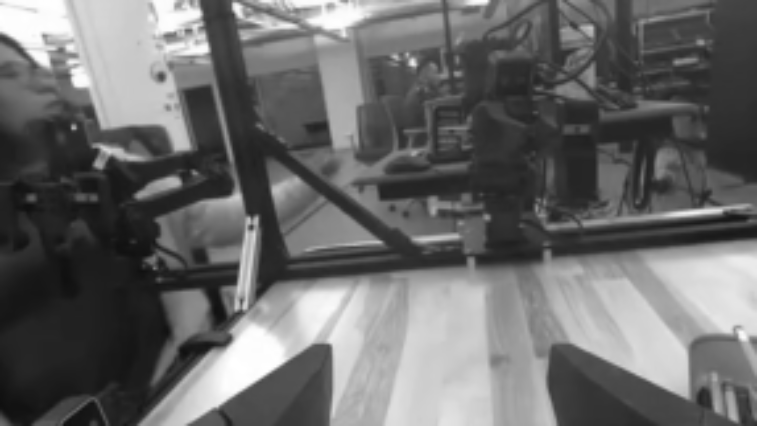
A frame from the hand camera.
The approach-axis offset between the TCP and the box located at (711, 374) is 24.4 cm.
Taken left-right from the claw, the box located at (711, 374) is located 23.0 cm right.
